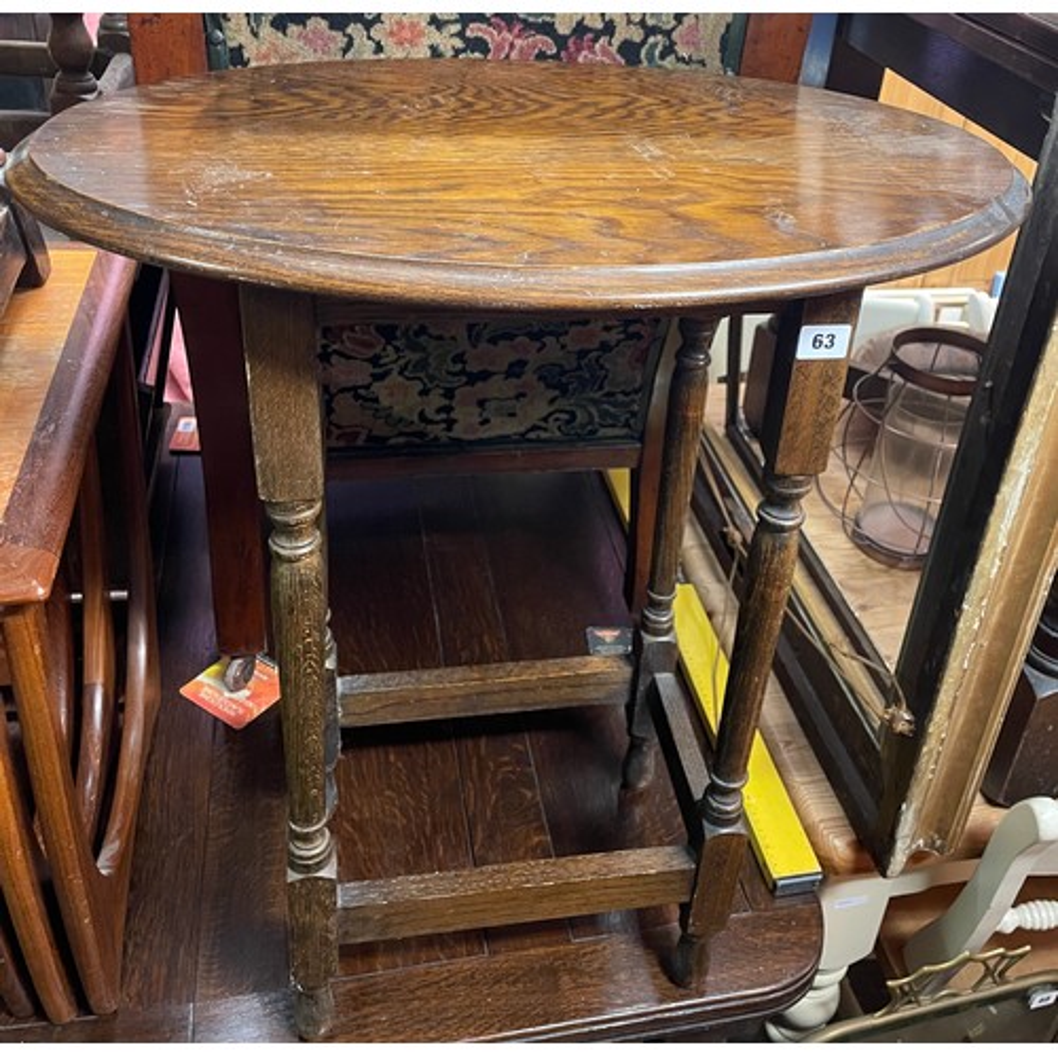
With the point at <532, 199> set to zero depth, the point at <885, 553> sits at 0.60 m.
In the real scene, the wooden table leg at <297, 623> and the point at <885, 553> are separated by 0.74 m, point to point.
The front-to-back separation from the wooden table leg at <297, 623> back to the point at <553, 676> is 0.31 m.
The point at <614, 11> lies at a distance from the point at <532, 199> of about 0.42 m.
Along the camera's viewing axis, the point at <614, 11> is 1.45 m out.
